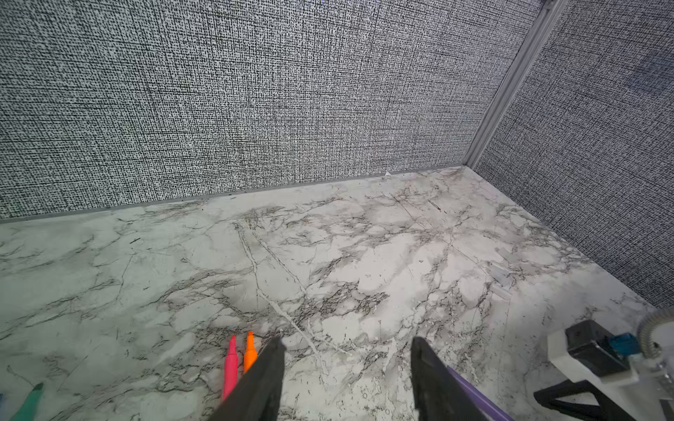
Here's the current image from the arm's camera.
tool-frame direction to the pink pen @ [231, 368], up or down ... down
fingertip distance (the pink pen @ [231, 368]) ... 0.254 metres
